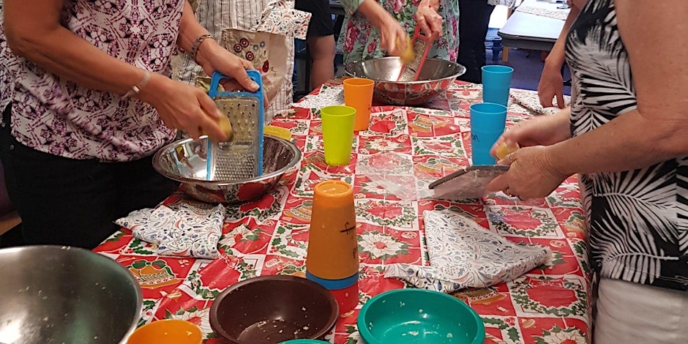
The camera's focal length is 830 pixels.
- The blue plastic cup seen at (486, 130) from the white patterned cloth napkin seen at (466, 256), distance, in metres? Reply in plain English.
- Around 0.35 metres.
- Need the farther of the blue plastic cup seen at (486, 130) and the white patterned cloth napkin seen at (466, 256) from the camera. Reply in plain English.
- I'd go with the blue plastic cup.
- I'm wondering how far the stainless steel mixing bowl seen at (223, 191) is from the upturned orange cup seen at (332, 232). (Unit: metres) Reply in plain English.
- About 0.32 metres apart.
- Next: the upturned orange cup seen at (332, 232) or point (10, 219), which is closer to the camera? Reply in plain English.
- The upturned orange cup seen at (332, 232), it seems.
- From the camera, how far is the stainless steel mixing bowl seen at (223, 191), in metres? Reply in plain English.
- The depth is 1.44 metres.
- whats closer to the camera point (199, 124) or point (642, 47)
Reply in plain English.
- Point (642, 47) is nearer.
